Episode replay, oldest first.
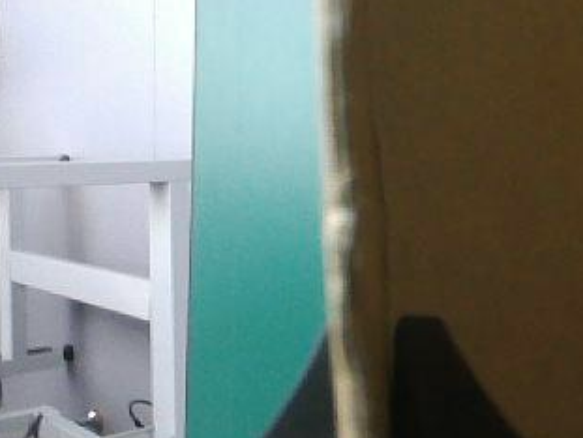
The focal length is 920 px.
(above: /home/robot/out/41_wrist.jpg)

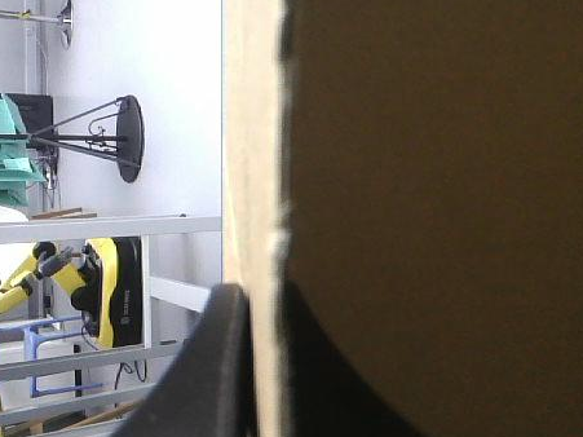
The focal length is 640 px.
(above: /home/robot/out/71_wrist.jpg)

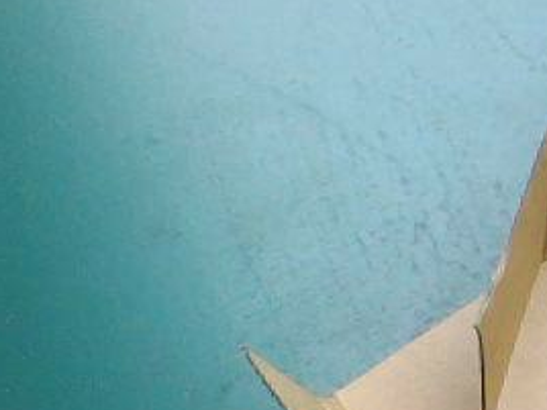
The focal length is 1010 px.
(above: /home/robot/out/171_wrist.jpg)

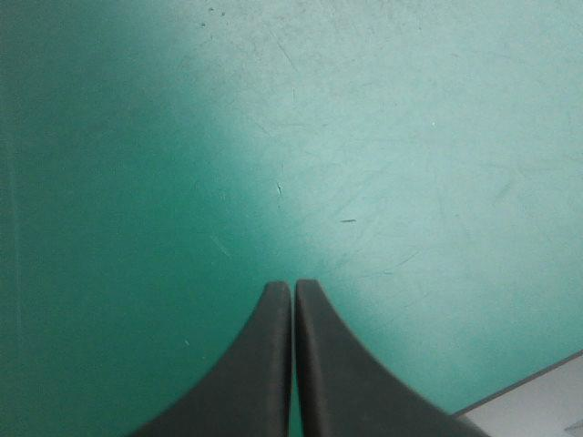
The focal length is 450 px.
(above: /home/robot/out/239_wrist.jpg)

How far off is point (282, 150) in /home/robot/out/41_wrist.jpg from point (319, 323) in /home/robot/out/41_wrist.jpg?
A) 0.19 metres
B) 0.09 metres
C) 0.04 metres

B

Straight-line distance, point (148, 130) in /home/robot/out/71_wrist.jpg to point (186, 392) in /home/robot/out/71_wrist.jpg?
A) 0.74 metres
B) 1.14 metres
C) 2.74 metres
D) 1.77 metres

C

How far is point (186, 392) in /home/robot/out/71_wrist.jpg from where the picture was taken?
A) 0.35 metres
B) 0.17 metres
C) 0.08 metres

C

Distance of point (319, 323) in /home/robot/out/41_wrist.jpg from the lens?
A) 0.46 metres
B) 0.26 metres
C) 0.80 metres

A

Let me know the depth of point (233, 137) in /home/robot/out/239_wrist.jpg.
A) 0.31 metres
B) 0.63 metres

A

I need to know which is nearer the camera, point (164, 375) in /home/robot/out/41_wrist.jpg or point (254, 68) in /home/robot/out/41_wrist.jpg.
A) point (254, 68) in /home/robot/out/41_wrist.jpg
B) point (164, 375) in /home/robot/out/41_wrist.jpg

A

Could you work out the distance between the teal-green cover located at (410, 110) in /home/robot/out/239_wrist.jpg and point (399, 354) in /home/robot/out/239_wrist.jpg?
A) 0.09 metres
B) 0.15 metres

B

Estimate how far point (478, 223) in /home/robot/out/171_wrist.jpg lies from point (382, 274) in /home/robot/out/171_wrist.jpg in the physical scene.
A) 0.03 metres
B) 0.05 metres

B

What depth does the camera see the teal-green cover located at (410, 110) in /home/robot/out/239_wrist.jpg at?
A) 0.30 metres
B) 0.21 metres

A

